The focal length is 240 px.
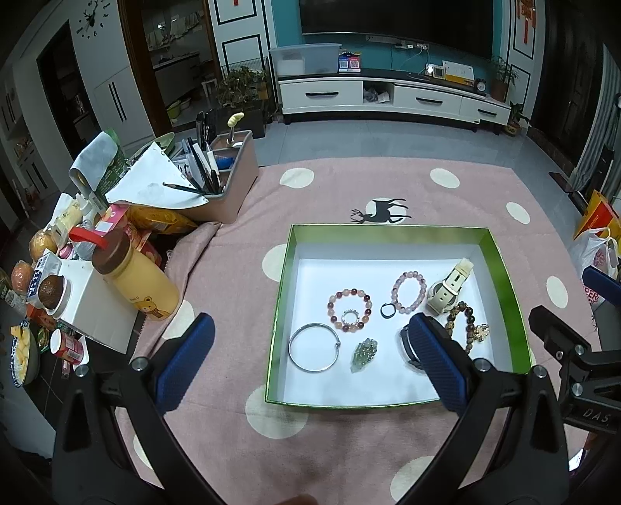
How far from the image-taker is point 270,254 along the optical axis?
0.359m

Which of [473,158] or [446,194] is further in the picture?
[473,158]

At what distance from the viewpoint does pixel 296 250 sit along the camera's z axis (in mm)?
319

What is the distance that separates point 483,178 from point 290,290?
51.7 cm

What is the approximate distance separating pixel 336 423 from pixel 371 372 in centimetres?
7.2

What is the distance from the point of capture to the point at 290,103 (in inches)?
59.95

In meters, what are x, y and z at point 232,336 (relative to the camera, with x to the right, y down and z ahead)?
(-0.101, 0.116, 0.281)

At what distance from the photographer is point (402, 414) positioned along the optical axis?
20.3 cm

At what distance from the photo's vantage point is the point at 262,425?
20.9 centimetres

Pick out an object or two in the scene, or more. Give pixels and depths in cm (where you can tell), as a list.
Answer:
- pink bead bracelet (408, 291)
- pale green pendant (363, 354): 24.0 cm
- small black ring (387, 310)
- silver bangle (313, 347)

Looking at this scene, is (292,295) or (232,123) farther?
(232,123)

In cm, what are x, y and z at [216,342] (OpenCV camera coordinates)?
(-12.3, 12.4, 27.5)

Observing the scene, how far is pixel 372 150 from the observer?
1.360 m

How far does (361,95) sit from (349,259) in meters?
1.609

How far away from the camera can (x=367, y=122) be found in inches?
63.63

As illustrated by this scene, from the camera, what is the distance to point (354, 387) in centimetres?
23.0

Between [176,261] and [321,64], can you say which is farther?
[321,64]

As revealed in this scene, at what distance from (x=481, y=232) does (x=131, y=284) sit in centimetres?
46.9
